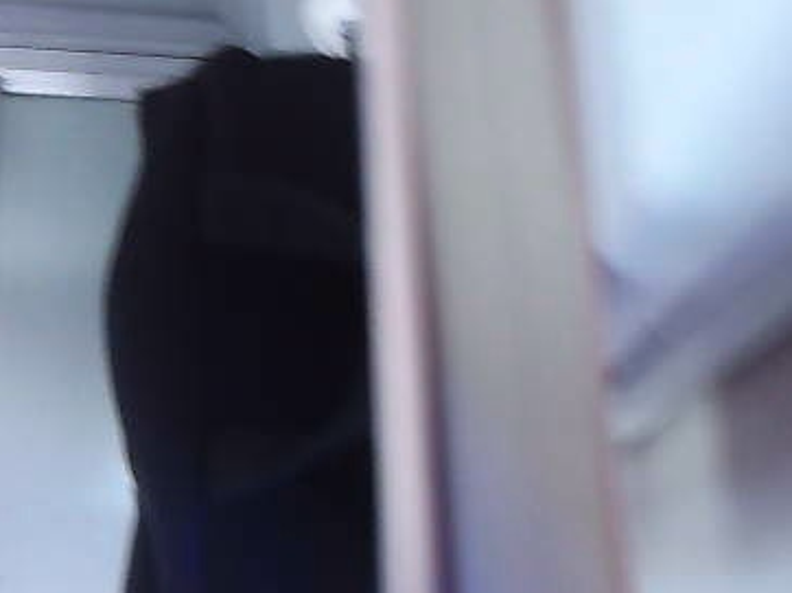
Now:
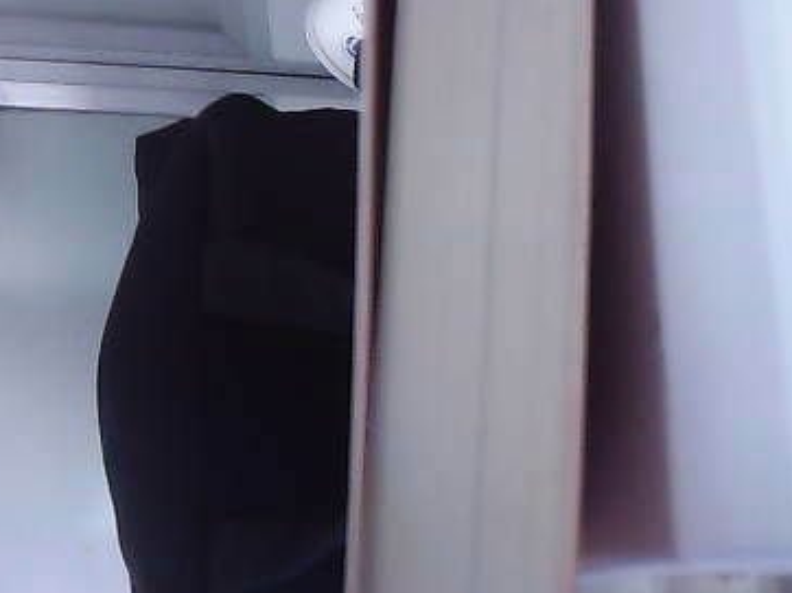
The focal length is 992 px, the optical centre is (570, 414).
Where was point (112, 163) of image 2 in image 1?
[114, 147]
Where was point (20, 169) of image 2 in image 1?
[25, 153]
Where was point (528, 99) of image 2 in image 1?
out of view
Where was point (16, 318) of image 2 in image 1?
[22, 297]
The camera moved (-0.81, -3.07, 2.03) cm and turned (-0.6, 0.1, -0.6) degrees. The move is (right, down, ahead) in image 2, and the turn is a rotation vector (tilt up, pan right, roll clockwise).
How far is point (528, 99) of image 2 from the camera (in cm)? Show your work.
Match in image 1: out of view, so can't triangulate
Depth: about 7.5 cm
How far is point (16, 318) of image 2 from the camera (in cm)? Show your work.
Match in image 1: (22, 297)
Lens distortion: small
With the camera's turn undone = (22, 297) rotated by (0.6, -0.1, 0.6) degrees = (20, 281)
Disparity in y = 281 - 318 = -37 px
Pixels from centre = 281 - 414 = -133 px
Depth = (focal length * move down - pixels from centre * move ahead) / disparity = (992 * (-3.07) - (-133) * 2.03) / (-37) = (-3045.44 - (-269.99)) / (-37) = -2775.45 / (-37) = 75.0 cm
